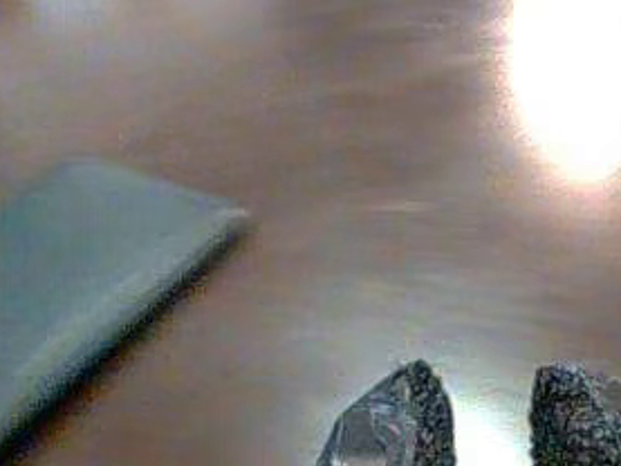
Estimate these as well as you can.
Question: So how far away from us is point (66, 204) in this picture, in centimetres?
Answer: Maybe 21.8 cm.

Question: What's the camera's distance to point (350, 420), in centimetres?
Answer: Depth: 8.9 cm.

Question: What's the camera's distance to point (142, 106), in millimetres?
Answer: Point (142, 106) sits about 254 mm away.

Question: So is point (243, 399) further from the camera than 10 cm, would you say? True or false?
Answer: True.

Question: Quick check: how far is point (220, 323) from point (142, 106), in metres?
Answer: About 0.099 m, straight-line.

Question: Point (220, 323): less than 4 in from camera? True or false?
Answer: False.

